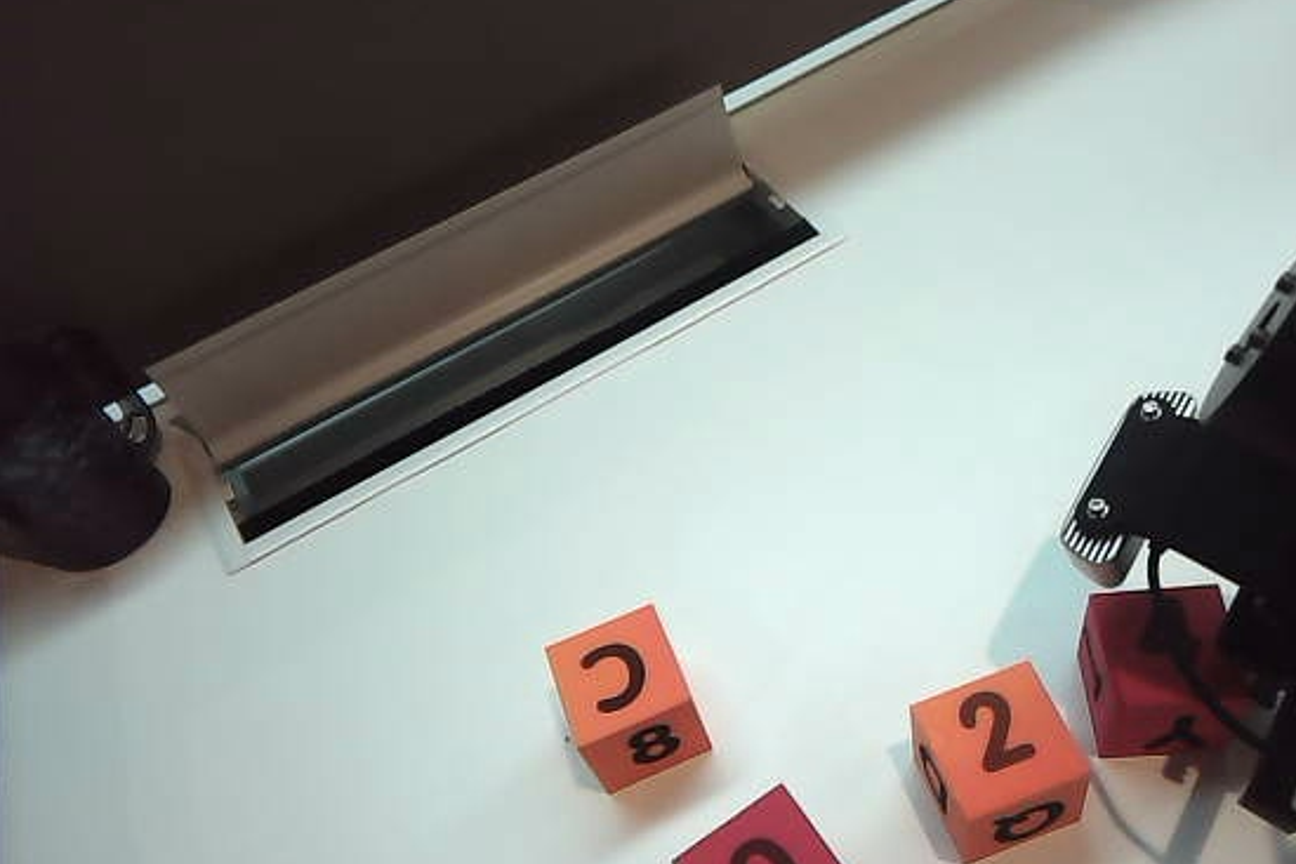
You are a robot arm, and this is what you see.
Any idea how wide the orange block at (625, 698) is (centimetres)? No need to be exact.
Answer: 5 centimetres
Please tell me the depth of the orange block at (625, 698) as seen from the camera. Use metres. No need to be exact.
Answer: 0.44 metres
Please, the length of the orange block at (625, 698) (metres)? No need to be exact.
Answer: 0.07 metres
